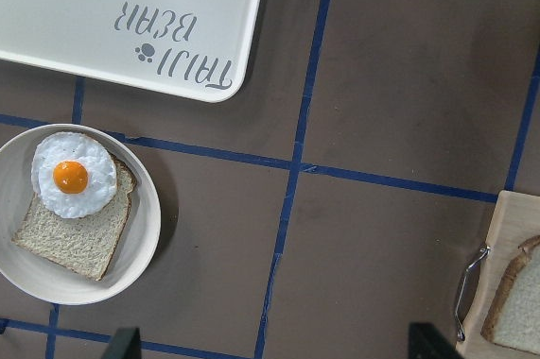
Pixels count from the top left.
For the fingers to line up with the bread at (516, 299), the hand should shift 287 millimeters right.
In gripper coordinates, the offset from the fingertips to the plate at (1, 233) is 274 millimeters left, 41 millimeters down and 319 millimeters forward.
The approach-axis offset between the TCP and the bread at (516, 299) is 305 millimeters.
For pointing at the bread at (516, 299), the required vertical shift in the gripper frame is down.
